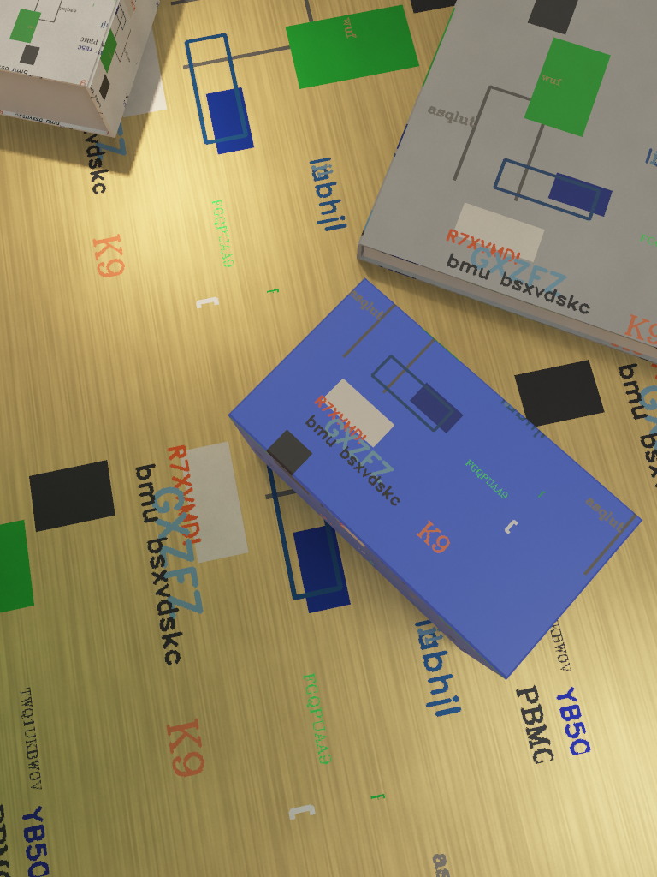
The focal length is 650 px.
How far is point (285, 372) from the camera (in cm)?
22.2
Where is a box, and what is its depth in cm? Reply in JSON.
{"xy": [434, 478], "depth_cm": 21.5}
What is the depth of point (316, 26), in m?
0.339
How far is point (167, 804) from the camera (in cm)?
26.7
